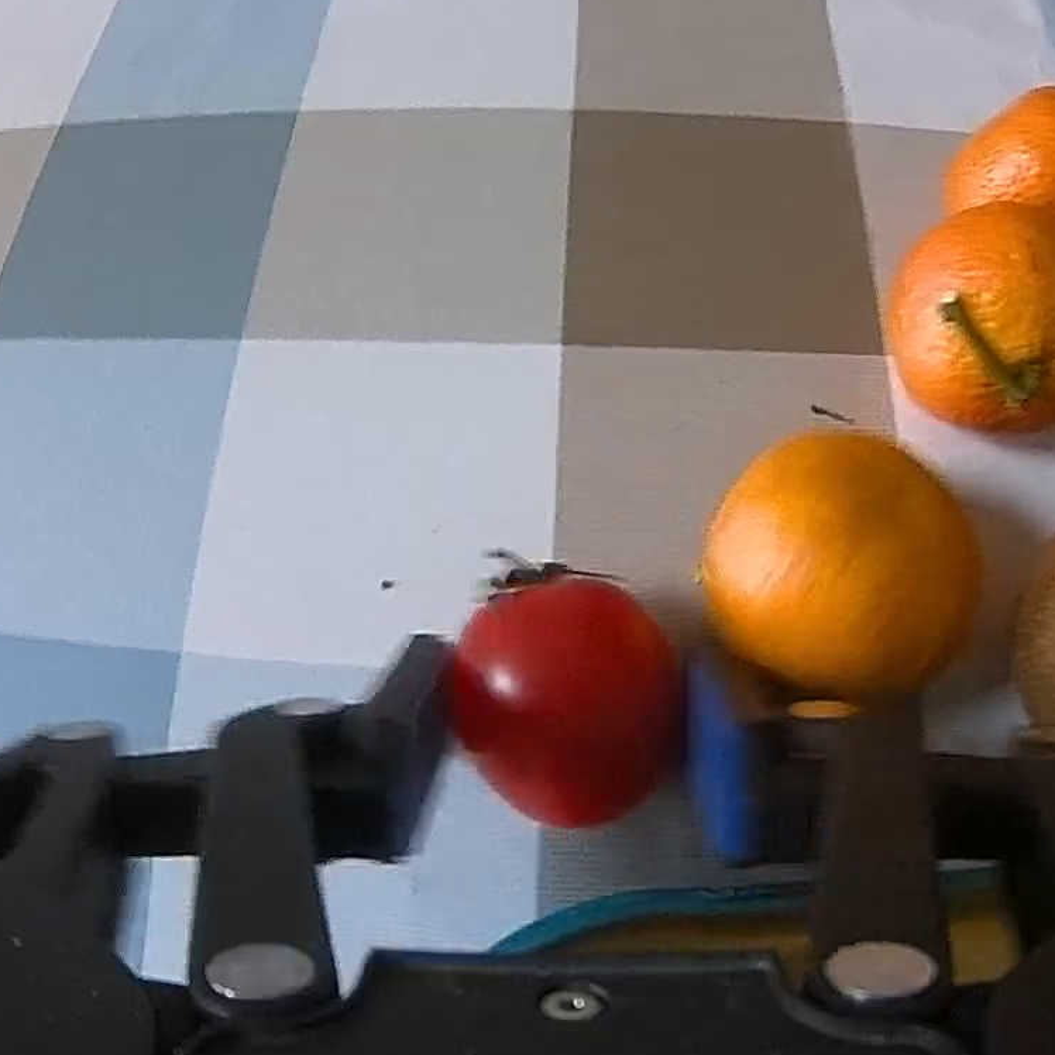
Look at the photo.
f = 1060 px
If a sideways scanning beam hits the orange at pixel (837,563) after the red tomato at pixel (563,677), is it travelling toward the right or left?
=> right
If the red tomato at pixel (563,677) tows the orange at pixel (837,563) behind it, which way is the pair heading in the image, left or right?
=> left
